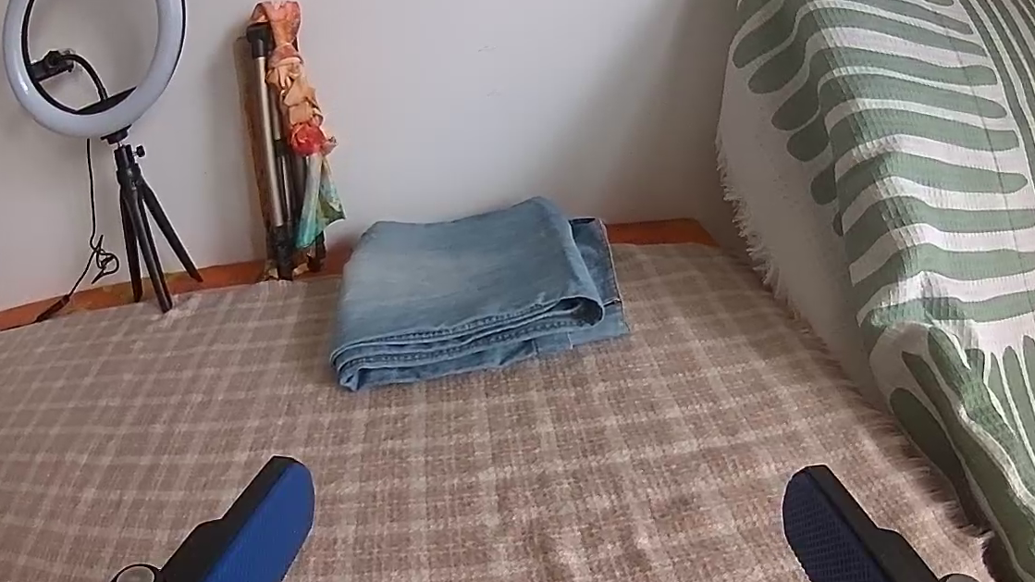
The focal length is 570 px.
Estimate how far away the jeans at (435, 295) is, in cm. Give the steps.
True span ≈ 27.6 cm
Edges: (336, 312), (614, 267)
Span in the image = √((614 - 336)² + (312 - 267)²) = 282 px
Distance = focal length · true span / span in the image = 570 · 27.6 / 282 = 55.8 cm
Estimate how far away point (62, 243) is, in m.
0.619
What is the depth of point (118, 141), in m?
0.504
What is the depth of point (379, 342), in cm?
46.4
